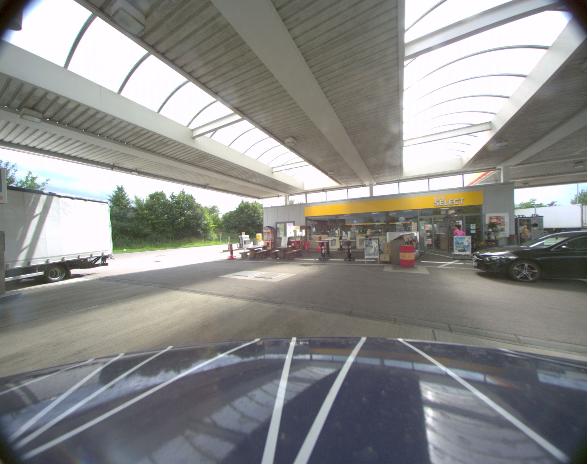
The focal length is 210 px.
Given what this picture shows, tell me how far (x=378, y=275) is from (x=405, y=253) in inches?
73.1

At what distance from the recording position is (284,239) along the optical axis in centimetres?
1770

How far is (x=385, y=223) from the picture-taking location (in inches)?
867

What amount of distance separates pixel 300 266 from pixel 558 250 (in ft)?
29.3

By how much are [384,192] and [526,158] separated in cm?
677

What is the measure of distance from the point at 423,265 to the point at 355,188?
8082 millimetres

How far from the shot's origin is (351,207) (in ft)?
50.9

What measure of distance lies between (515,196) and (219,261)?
18.3m

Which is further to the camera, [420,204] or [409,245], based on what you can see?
[420,204]

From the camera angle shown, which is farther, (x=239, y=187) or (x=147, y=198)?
(x=147, y=198)

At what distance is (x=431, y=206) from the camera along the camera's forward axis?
1316 cm

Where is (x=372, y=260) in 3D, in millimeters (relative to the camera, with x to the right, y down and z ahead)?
(4354, 1481, 11500)

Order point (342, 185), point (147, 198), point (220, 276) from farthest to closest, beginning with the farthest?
1. point (147, 198)
2. point (342, 185)
3. point (220, 276)

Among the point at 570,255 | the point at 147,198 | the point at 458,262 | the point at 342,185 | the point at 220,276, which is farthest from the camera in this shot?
the point at 147,198

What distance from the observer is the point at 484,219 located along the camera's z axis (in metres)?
12.0

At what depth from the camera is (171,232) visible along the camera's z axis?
30240mm

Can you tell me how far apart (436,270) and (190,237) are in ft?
110

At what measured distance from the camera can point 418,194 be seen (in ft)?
44.4

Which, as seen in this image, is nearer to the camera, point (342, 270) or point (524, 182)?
point (342, 270)

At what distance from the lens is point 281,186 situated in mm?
14849

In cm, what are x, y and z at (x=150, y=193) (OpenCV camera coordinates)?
(-2089, -596, 2982)

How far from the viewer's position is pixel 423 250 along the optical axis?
504 inches

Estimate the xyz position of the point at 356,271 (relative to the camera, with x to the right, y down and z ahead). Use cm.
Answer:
(267, 160, 887)
